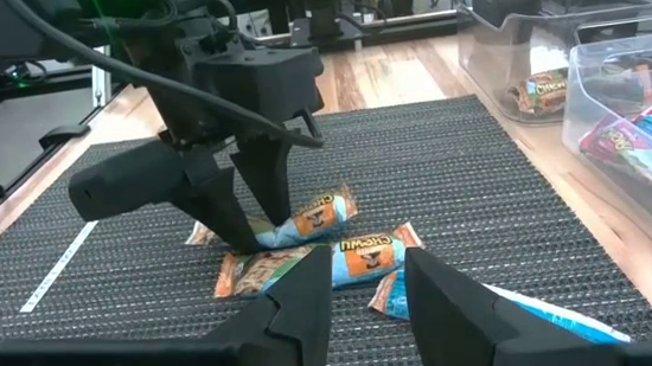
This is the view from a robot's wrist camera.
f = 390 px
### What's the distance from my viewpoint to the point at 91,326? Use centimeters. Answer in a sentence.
The point at 91,326 has a depth from the camera of 25.5 centimeters.

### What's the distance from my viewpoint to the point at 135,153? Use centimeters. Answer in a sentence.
The point at 135,153 has a depth from the camera of 21.1 centimeters.

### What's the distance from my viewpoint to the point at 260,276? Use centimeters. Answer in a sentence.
The point at 260,276 has a depth from the camera of 24.7 centimeters.

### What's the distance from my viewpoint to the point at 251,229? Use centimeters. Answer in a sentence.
The point at 251,229 has a depth from the camera of 27.0 centimeters.

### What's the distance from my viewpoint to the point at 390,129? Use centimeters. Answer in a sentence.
The point at 390,129 has a depth from the camera of 42.5 centimeters.

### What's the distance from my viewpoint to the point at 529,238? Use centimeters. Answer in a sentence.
The point at 529,238 has a depth from the camera of 26.5 centimeters.

